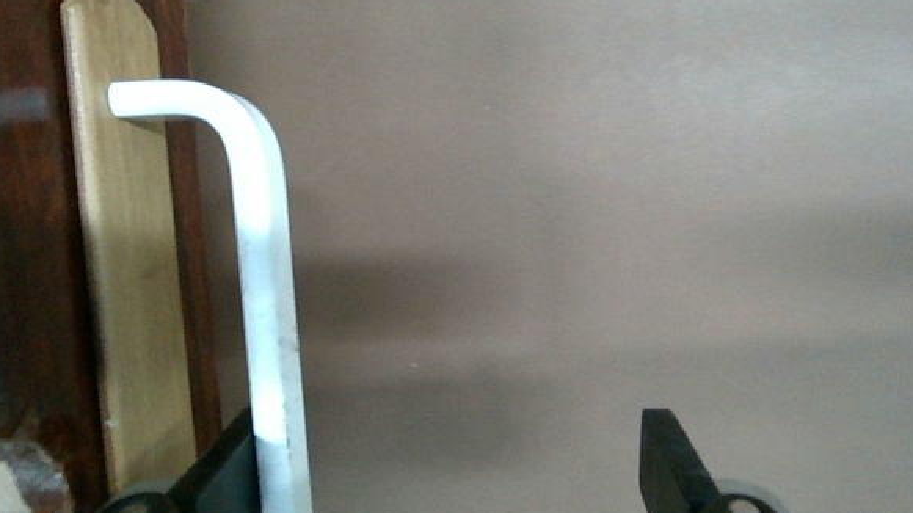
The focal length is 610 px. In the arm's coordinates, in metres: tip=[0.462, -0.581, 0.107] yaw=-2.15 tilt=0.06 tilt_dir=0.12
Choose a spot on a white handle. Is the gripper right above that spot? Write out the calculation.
White handle: at (239, 123)
Where the gripper would land: (488, 343)
Gap right in the picture ≈ -0.042 m
Gap up in the picture ≈ 0.085 m
Picture right, in the arm's axes = (cos(yaw), sin(yaw)) = (cos(-2.15), sin(-2.15)) = (-0.547, -0.837)
Picture up, in the arm's axes = (-sin(yaw), cos(yaw)) = (0.837, -0.547)
Move = gap right × picture right + gap up × picture up = -0.042 × (-0.547, -0.837) + 0.085 × (0.837, -0.547) = (0.094, -0.011) m
Target = tip + move = (0.462, -0.581) + (0.094, -0.011) = (0.556, -0.592) m
Distance to move = √(0.094² + (-0.011)²) = 0.095 m
Lined up (within 0.02 m)? 0.095 ≥ 0.02, so no
